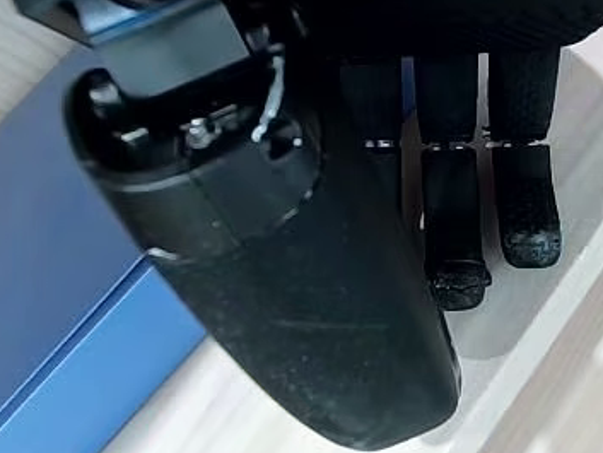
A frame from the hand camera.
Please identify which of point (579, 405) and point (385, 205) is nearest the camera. Point (385, 205).
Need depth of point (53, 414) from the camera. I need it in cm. 18.4 centimeters.
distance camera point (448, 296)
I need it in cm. 12.3 centimeters.
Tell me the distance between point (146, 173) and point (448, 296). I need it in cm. 8.7 centimeters.
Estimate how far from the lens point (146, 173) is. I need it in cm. 5.6 centimeters.
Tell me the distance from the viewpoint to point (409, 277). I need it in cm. 7.3 centimeters.
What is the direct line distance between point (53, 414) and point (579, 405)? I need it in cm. 35.7 centimeters.
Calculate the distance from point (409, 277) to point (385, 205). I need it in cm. 1.2 centimeters.
